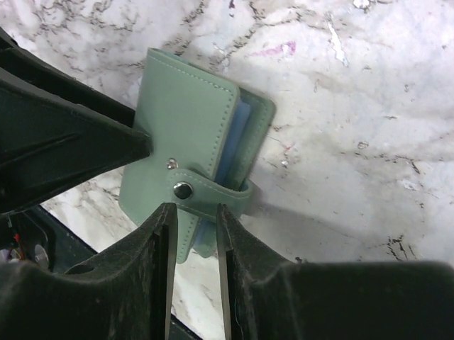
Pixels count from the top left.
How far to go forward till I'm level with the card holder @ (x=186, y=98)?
0.045 metres

